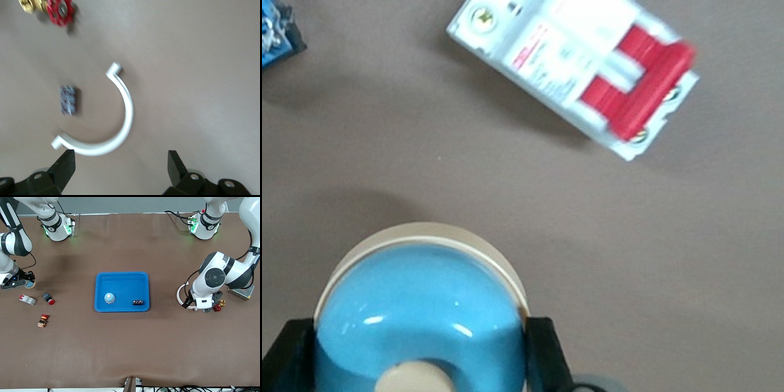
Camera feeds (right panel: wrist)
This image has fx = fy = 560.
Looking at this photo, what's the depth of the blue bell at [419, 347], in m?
Approximately 0.132 metres.
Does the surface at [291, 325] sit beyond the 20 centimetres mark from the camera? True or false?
False.
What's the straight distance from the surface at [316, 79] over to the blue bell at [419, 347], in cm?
Approximately 12.4 centimetres.
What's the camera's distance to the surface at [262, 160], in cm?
Approximately 21.1 centimetres.
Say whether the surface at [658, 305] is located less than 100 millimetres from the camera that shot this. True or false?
False.
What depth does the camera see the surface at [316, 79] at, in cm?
Approximately 20.7 centimetres.
